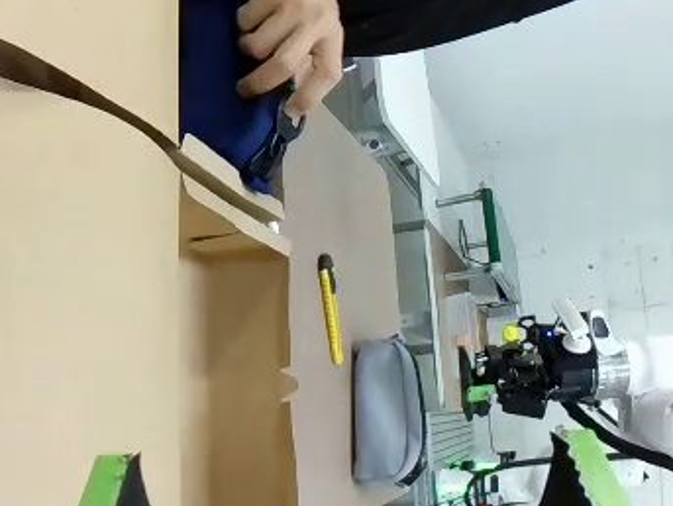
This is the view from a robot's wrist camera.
Input: Could you estimate how far the spot at pixel (558, 179) is from the camera?
Output: 140.5 in
Input: Determine the additional camera distance of the spot at pixel (450, 495) over the spot at pixel (401, 348).
Output: 41.5 in
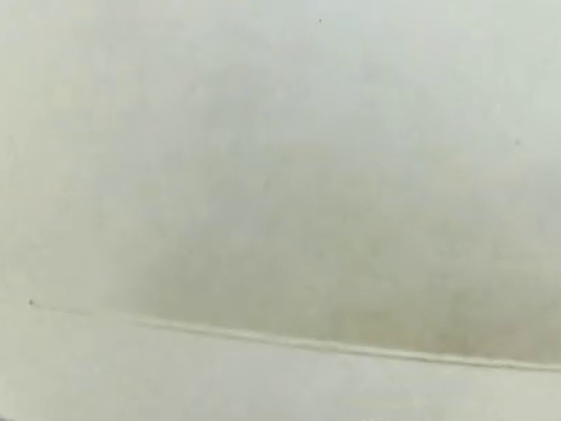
Input: Could you estimate how far the spot at pixel (550, 320) is from the camera?
Output: 3.8 in
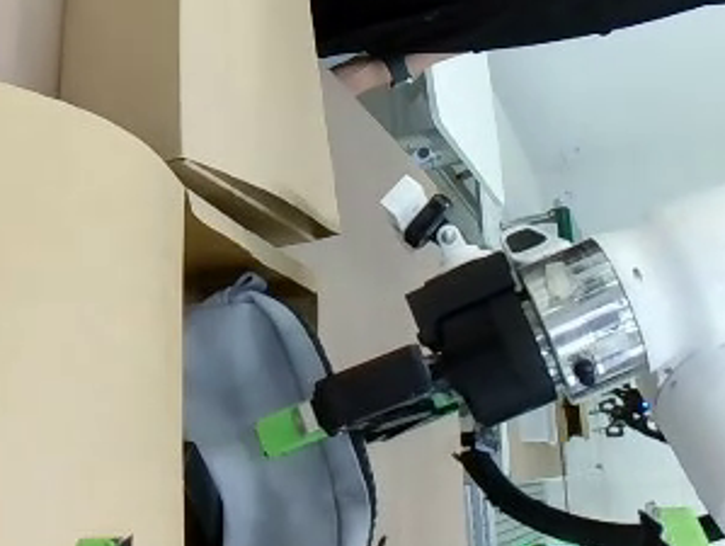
Input: Could you estimate how far the spot at pixel (714, 435) is from the camera?
Output: 18.4 in
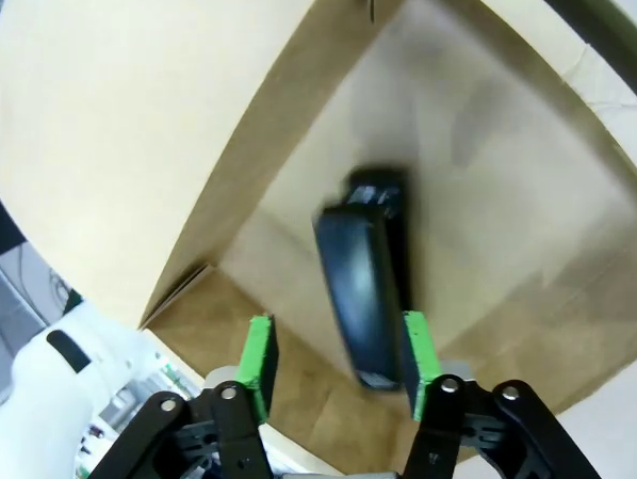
Input: Could you estimate how far the spot at pixel (297, 366) is from the camera?
Output: 10.2 in
